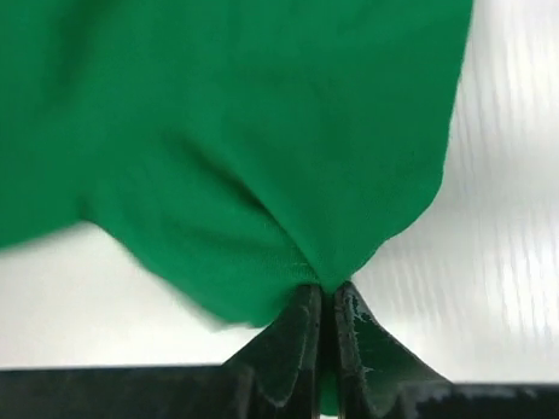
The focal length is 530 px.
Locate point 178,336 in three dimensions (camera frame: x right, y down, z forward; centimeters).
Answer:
(-4.6, 5.8, 24.8)

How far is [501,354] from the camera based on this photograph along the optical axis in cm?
22.3

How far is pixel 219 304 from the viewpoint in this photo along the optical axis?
229 mm

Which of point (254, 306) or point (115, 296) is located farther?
point (115, 296)

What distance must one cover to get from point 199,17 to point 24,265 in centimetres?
14.1

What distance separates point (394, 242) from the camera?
22.5cm

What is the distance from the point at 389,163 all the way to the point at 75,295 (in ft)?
0.517

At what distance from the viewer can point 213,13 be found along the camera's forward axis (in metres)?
0.217

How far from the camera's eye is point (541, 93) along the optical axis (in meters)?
0.206

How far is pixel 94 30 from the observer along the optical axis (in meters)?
0.227

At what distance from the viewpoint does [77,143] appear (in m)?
0.235

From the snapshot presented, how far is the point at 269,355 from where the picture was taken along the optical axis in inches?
3.52

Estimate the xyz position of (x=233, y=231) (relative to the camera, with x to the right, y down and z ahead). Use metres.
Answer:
(-0.018, 0.009, 0.212)

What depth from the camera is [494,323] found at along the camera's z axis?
22.2 cm

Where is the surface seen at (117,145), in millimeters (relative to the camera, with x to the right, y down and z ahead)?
(-68, -27, 232)

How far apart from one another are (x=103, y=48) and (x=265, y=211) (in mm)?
98

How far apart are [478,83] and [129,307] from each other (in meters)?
0.185

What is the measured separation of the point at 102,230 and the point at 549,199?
7.81 inches

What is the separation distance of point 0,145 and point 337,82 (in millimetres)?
150

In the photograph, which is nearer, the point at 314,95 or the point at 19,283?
the point at 314,95

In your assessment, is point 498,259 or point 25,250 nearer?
point 498,259
